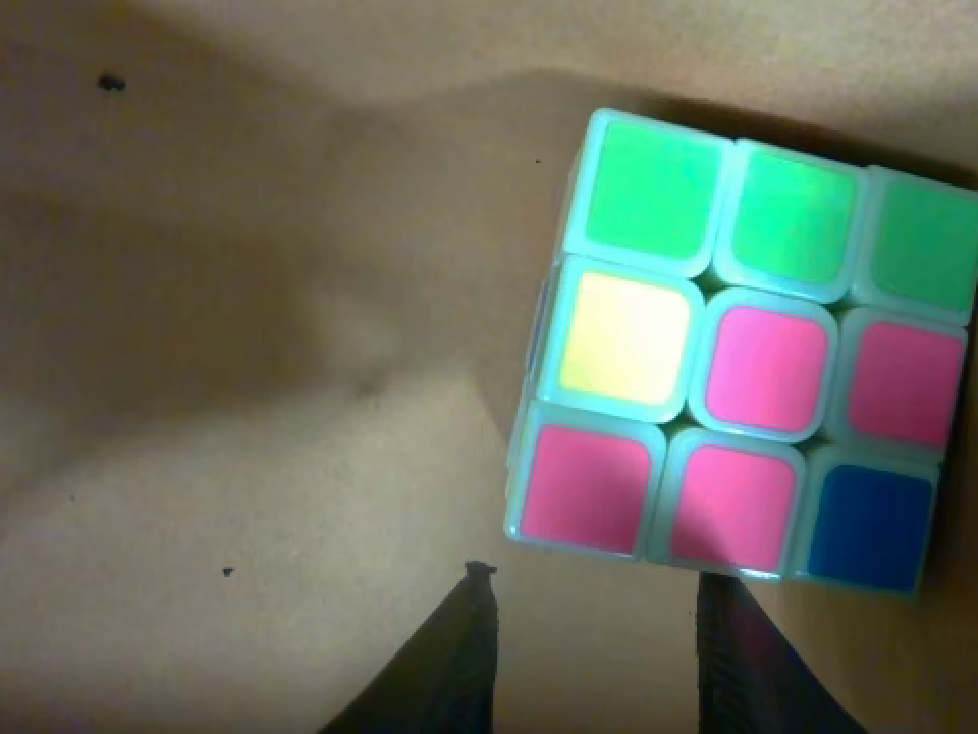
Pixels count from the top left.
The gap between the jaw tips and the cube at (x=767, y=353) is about 4.5 centimeters.
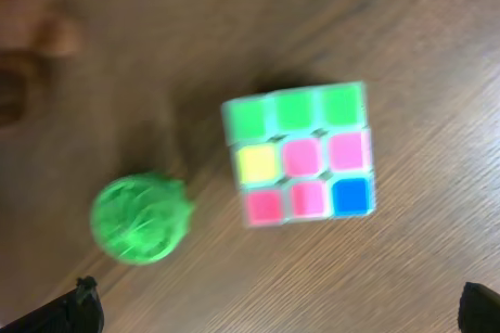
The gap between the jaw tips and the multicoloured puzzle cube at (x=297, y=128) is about 7.7 centimeters.
